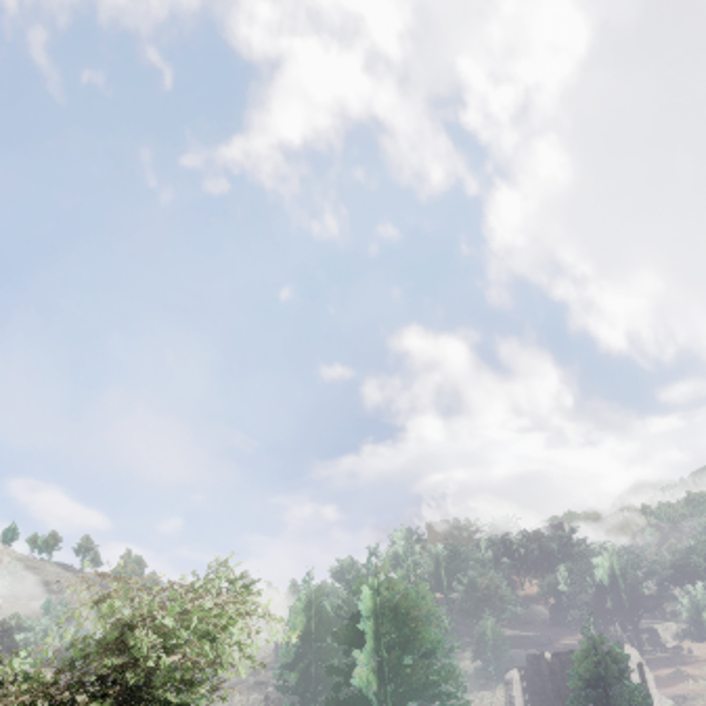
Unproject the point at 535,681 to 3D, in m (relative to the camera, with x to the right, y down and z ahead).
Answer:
(11.20, 20.31, 38.91)

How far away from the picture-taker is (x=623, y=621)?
72760mm

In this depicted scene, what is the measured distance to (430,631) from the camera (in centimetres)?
2458

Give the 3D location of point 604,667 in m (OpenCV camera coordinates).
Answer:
(11.17, 14.09, 28.14)

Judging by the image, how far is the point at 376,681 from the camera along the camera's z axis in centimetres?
2427

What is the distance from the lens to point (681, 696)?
50.8 m

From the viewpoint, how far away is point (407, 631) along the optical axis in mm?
25164

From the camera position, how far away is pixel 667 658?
71.7 m

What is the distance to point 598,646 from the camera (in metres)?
28.6

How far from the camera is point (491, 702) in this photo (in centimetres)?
5950

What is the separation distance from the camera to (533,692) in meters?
38.7

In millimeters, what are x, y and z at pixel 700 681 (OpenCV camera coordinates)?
(29225, 27929, 52897)
